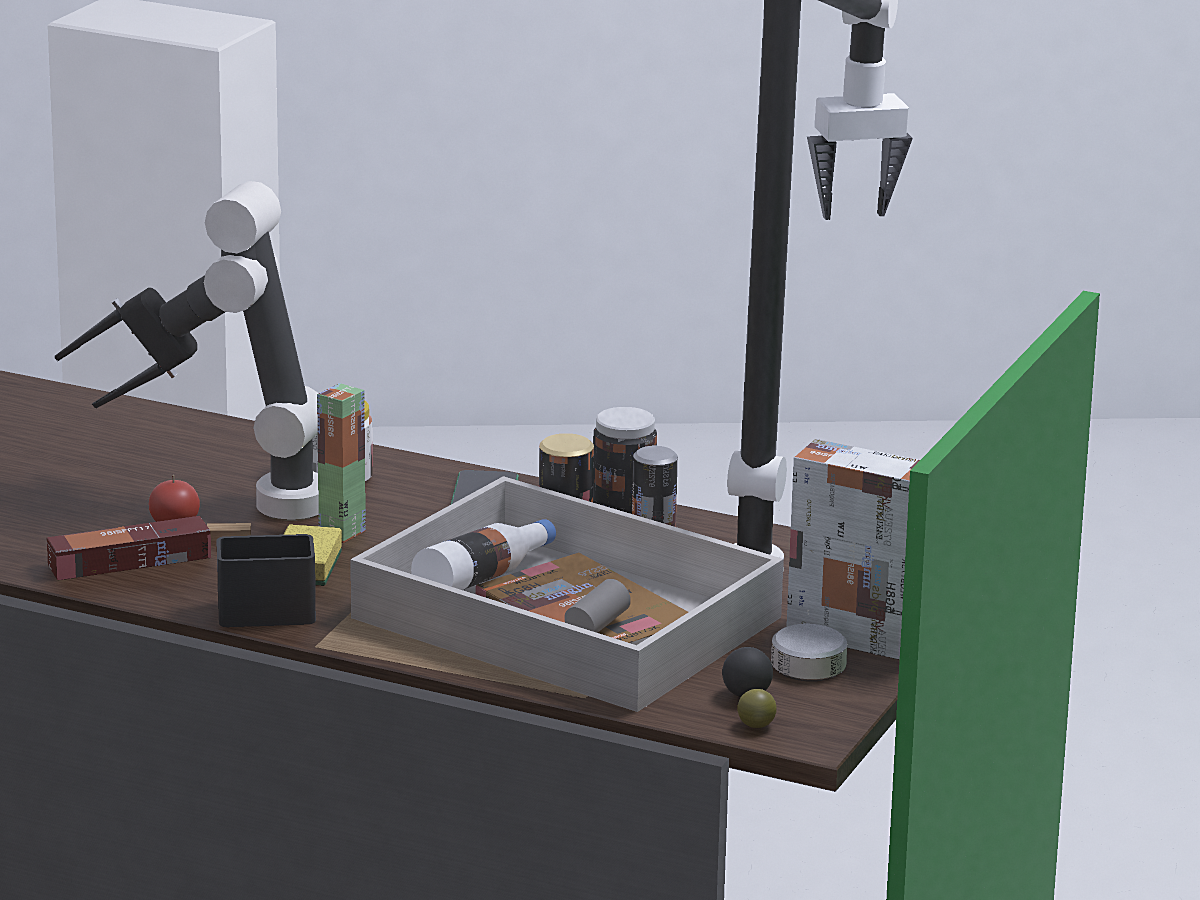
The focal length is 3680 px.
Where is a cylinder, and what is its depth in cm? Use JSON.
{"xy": [599, 606], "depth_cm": 414.4}
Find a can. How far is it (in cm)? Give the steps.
Position in the image: (809, 652)
Endpoints: (772, 653), (846, 653)
Size in the image = 846 - 772 = 74 px
True size ≈ 8.3 cm
Distance = focal length * true size / size in the image = 3680 * 8.3 / 74 = 412.8 cm
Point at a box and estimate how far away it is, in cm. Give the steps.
Position in the image: (849, 543)
Endpoints: (839, 632), (857, 447)
Size in the image = sqrt((857 - 839)^2 + (632 - 447)^2) = 186 px
True size ≈ 21.6 cm
Distance = focal length * true size / size in the image = 3680 * 21.6 / 186 = 427.4 cm
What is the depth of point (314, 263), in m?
6.723
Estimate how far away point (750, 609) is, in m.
4.218
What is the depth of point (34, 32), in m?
6.516
